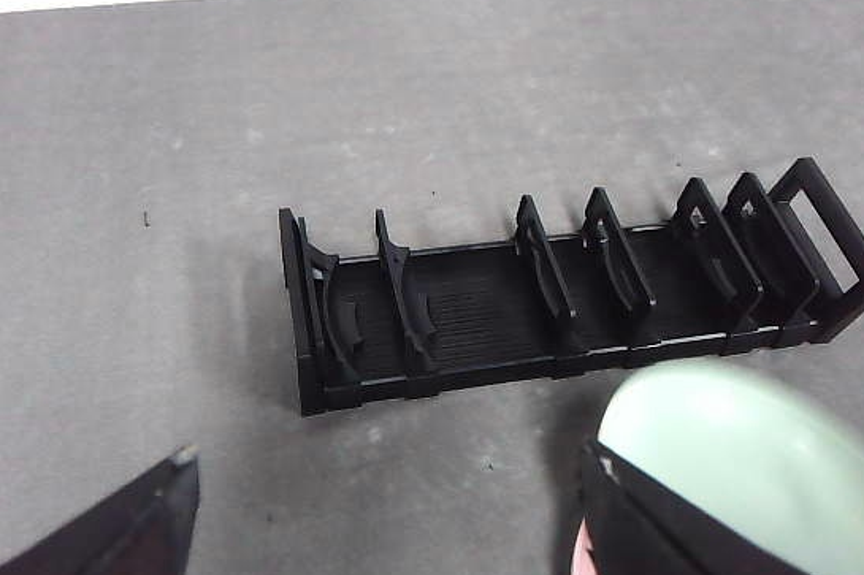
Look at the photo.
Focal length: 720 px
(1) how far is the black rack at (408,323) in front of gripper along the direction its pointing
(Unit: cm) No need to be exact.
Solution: 33 centimetres
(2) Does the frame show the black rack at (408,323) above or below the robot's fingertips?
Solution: above
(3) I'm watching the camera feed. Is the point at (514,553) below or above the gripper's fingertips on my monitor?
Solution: below
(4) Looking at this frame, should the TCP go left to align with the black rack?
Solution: no
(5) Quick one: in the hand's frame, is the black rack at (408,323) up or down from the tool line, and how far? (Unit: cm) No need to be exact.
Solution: down by 11 centimetres
